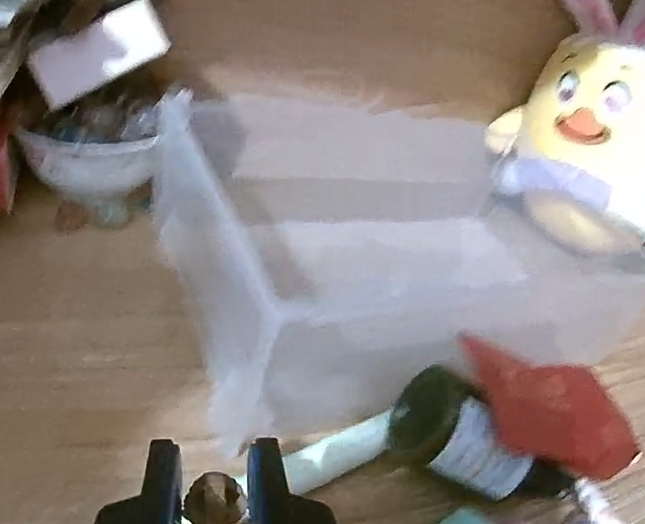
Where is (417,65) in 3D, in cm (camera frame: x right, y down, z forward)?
(8.1, -15.9, 42.5)

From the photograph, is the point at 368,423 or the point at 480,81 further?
the point at 480,81

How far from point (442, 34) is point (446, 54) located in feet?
0.061

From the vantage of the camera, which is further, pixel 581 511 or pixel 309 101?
pixel 309 101

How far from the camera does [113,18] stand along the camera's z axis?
25.8 cm

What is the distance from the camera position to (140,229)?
30.4cm

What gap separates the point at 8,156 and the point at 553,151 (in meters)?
0.375

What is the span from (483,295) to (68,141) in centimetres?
21.4

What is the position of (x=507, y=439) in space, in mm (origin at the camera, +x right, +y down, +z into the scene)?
(66, 59, 177)

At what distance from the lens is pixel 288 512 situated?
0.088 meters

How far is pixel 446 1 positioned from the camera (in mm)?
397

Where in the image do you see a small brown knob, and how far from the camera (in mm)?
[216, 502], 117 mm

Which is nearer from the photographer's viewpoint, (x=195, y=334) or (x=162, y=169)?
(x=195, y=334)

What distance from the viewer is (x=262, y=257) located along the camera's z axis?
0.311m

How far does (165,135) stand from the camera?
26.2 centimetres

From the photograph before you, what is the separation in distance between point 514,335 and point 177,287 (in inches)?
6.56

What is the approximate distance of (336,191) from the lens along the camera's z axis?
0.348m

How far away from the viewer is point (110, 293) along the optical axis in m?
0.257
